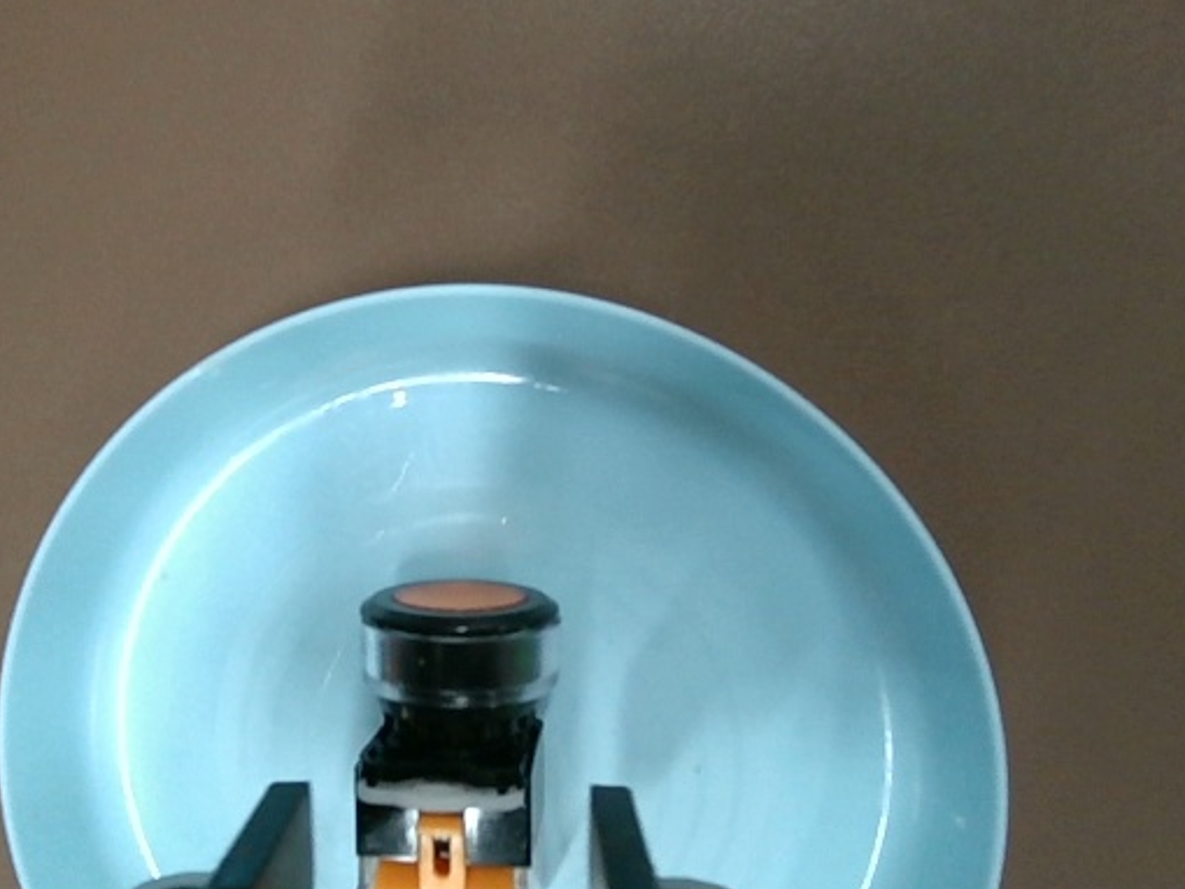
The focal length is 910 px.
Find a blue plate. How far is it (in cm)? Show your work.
Pixel: (778, 676)
Edge pixels: (0, 771), (952, 581)
Size in the image = √((952 − 0)² + (771 − 581)²) = 971 px
Physical size ≈ 17.9 cm
Distance from the camera = focal length × physical size ÷ size in the image = 910 × 17.9 ÷ 971 = 16.8 cm
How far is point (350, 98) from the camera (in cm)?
16.8
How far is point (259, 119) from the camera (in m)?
0.171
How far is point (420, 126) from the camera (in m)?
0.167
